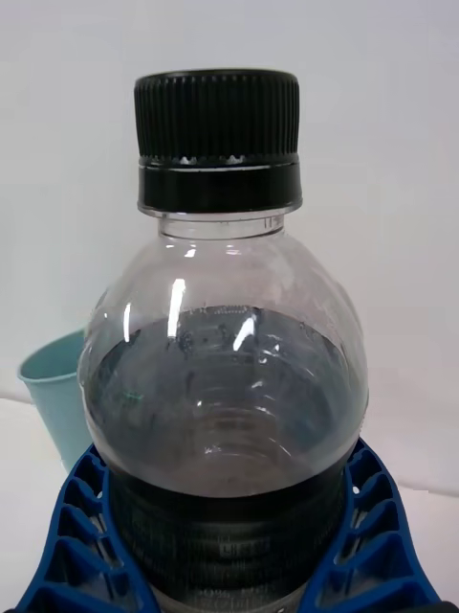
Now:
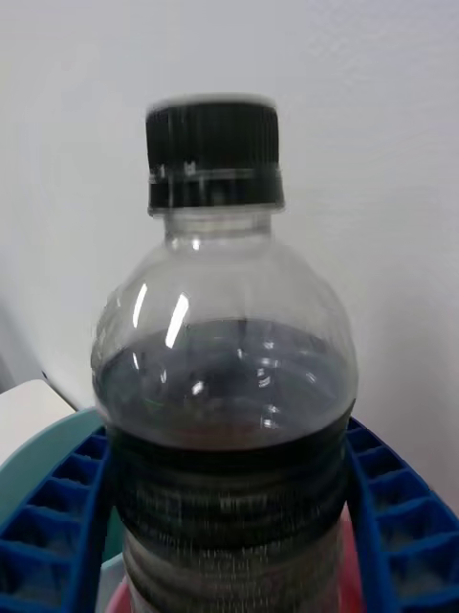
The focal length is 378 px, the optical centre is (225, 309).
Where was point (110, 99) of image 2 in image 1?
[70, 138]
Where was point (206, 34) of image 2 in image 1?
[123, 103]
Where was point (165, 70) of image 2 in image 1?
[103, 120]
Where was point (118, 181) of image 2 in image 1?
[75, 183]
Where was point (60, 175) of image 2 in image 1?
[29, 192]
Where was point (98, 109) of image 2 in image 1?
[61, 145]
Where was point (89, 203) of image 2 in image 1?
[53, 204]
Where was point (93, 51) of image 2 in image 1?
[58, 115]
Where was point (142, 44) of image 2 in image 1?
[90, 109]
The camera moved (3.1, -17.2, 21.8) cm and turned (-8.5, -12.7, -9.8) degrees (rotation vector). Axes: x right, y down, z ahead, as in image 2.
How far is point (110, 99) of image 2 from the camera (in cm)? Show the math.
Match in image 1: (70, 138)
Lens distortion: small
Without the rotation = (70, 138) rotated by (8.5, 12.7, 9.8) degrees = (188, 59)
Shift in x = 188 - 110 = 78 px
Pixels from centre = 188 - 225 = -37 px
Depth = (focal length * move right - pixels from centre * move ahead) / shift = (378 * 3.1 - (-37) * 21.8) / 78 = (1171.8 - (-806.6)) / 78 = 1978.4 / 78 = 25.4 cm
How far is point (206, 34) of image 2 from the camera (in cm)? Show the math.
Match in image 1: (123, 103)
Lens distortion: too large to triangulate
Estimated depth ~ 18.4 cm
